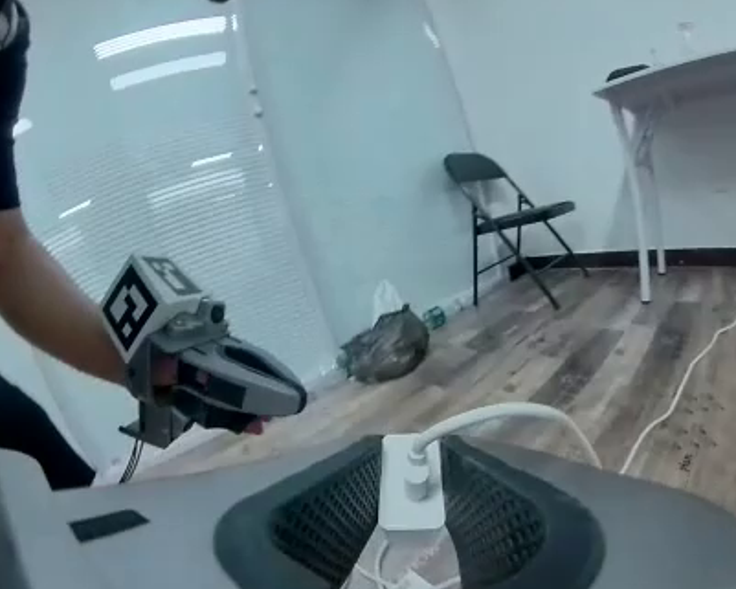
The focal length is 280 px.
<question>Estimate the extra distance from the camera to the spot at pixel (399,70) compared with the spot at pixel (281,140). (Unit: millimeters) Just the number.</question>
<answer>174</answer>
<question>What's the z-distance of the spot at pixel (211,344) from the camera, in millimeters? Just the number.</question>
<answer>239</answer>
<question>Give the depth of the spot at pixel (597,266) relative to the camera. (Unit: millimeters) Just the number.</question>
<answer>1242</answer>
<question>If I'm looking through this camera, how far away is the spot at pixel (347,380), in millimeters? Just the number.</question>
<answer>1070</answer>
<question>How far apart, point to point, are the spot at pixel (166,378) and the spot at pixel (347,380), in millimeters? Just the number.</question>
<answer>913</answer>
<question>depth from camera for the spot at pixel (166,378)
(Unit: millimeters) Just the number.</question>
<answer>203</answer>
<question>For this image, determine the depth of the spot at pixel (189,265). (Unit: millimeters) Just the number.</question>
<answer>951</answer>
